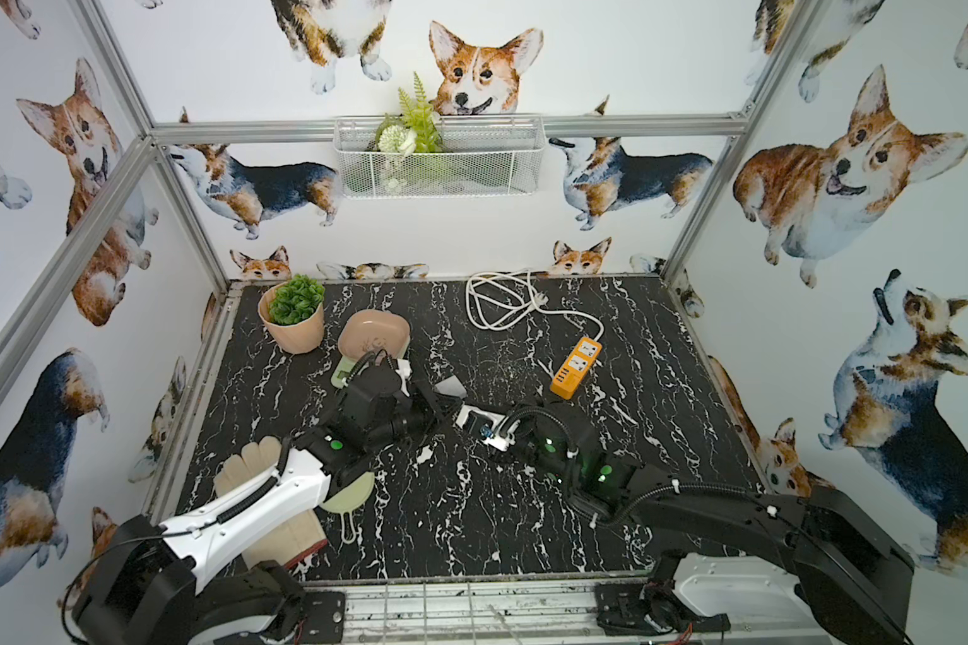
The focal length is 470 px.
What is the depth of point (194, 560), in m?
0.429
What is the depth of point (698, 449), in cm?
93.4
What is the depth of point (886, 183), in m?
0.699
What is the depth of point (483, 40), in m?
0.847
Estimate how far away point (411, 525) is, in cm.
84.9
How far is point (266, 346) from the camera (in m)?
1.114
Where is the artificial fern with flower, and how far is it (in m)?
(410, 136), 0.832 m
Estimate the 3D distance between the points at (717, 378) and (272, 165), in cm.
112.6
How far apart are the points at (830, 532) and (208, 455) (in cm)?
96.7
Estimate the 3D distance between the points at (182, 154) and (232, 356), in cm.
45.3
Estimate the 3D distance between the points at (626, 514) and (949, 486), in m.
0.439
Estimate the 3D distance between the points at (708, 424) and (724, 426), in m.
0.032
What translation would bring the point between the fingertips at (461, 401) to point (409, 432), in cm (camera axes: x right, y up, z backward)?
-8.3, -3.0, 9.4
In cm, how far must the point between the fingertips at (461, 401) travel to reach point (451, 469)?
20.6
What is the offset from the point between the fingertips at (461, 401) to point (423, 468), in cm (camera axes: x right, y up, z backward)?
-6.4, -15.5, -13.7
